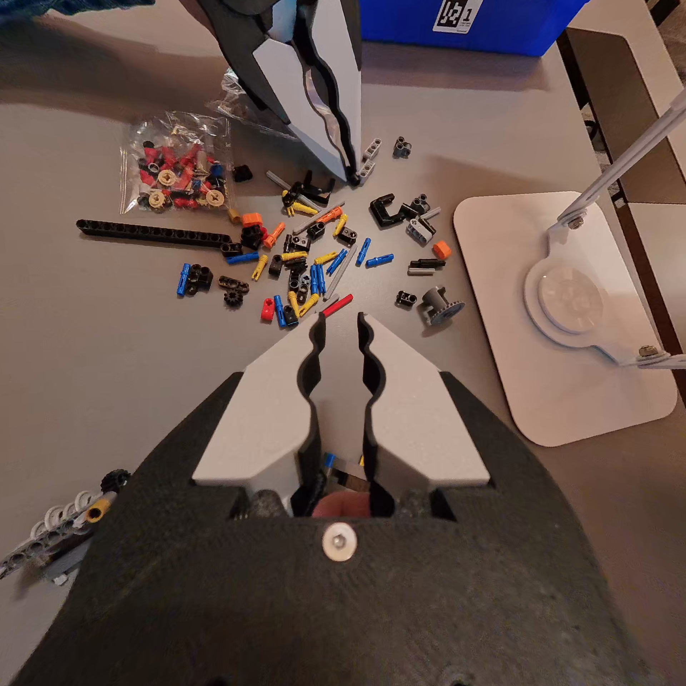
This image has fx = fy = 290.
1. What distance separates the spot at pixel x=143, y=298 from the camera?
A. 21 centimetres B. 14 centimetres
A. 21 centimetres
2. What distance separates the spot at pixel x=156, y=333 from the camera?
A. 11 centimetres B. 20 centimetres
B. 20 centimetres
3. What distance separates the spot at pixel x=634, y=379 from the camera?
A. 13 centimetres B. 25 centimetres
B. 25 centimetres
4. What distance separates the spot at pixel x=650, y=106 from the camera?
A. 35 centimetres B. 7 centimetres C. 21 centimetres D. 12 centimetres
A. 35 centimetres
